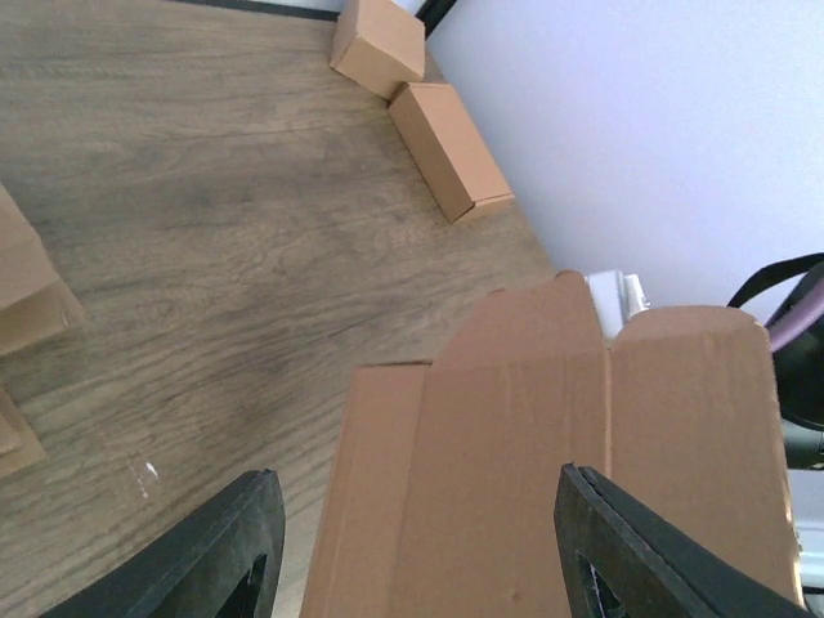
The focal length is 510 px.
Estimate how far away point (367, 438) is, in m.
0.251
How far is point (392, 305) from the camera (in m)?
0.554
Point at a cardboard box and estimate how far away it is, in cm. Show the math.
Location: (456, 443)
Endpoints: (335, 459), (780, 430)
Size in pixels = sqrt((780 - 335)^2 + (459 - 430)^2) = 446 px
Real size: about 18.8 cm
Distance = focal length * real size / size in pixels = 510 * 18.8 / 446 = 21.5 cm
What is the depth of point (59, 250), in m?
0.377
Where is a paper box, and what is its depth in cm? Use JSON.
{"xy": [39, 308], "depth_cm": 33.0}
